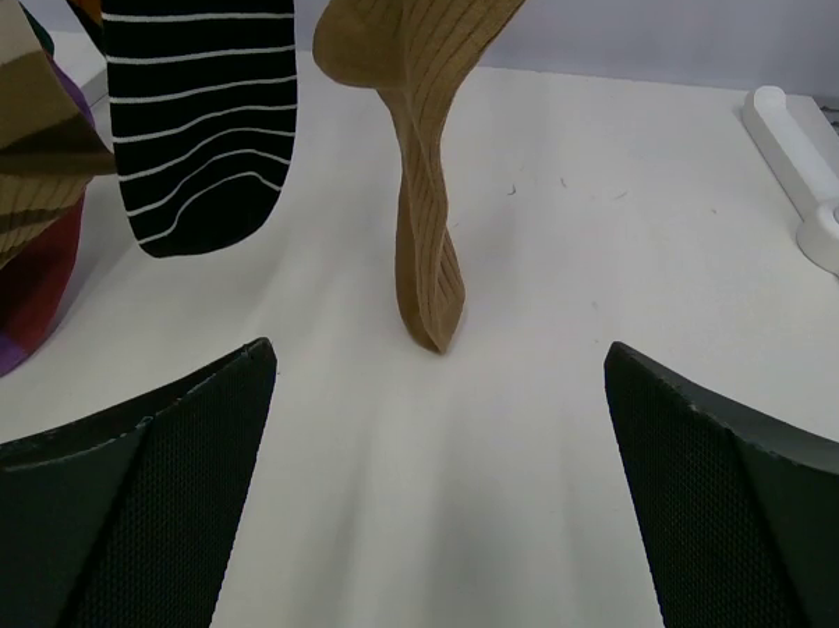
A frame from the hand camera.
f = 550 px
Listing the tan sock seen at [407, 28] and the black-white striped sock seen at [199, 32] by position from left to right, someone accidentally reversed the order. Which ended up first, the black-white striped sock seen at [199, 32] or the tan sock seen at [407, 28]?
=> the tan sock
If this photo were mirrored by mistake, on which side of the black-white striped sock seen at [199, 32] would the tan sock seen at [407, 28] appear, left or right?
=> left
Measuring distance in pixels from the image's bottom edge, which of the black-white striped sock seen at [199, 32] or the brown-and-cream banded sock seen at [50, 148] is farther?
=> the black-white striped sock
